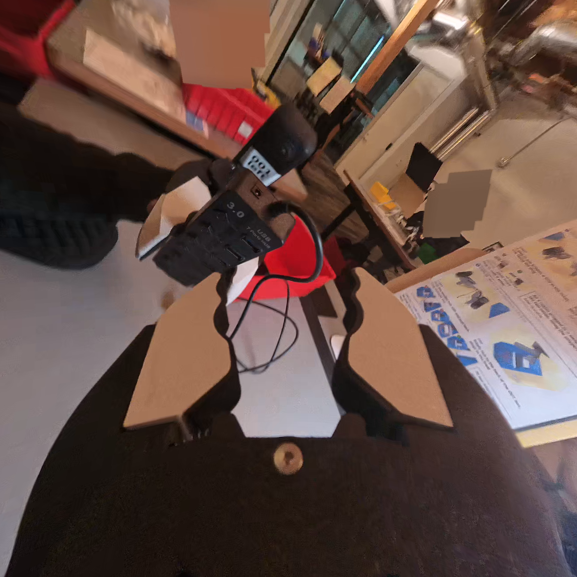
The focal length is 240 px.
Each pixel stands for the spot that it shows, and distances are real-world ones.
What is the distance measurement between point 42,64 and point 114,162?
514 millimetres

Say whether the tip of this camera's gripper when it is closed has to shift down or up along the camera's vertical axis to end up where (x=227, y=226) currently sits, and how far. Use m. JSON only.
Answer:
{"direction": "up", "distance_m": 0.031}

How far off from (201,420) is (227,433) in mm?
13

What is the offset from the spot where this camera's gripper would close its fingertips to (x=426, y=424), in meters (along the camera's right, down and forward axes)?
(0.034, 0.042, -0.085)

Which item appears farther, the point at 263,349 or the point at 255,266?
the point at 263,349

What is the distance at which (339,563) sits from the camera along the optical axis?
0.038 m

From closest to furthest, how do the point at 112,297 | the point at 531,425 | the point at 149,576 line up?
the point at 149,576
the point at 112,297
the point at 531,425

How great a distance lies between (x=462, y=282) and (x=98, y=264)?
643 mm

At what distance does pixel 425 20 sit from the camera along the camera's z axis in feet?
11.814

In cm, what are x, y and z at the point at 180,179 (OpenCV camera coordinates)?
(-8.9, -9.0, 20.0)

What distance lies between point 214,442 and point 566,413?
1.785 feet

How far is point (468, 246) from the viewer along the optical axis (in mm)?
3874

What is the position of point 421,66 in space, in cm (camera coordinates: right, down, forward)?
(253.2, -423.1, 460.9)

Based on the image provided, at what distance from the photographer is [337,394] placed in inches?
3.11

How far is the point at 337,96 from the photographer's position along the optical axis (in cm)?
241.8

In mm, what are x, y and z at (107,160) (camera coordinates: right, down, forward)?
(-198, -140, 264)

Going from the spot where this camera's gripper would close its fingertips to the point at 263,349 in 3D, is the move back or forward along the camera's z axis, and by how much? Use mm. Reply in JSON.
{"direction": "forward", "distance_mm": 313}

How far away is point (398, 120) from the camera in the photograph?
483.4 cm

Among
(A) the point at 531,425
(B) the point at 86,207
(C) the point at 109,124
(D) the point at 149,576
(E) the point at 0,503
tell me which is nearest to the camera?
(D) the point at 149,576

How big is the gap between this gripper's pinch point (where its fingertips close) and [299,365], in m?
0.384

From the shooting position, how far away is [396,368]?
0.073 meters

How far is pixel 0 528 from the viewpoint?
0.627 ft

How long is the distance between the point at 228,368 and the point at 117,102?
2.776 ft

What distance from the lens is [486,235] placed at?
3.819 m

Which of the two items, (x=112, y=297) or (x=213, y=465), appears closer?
(x=213, y=465)

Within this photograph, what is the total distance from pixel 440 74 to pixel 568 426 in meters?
6.151

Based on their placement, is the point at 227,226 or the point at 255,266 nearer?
the point at 227,226
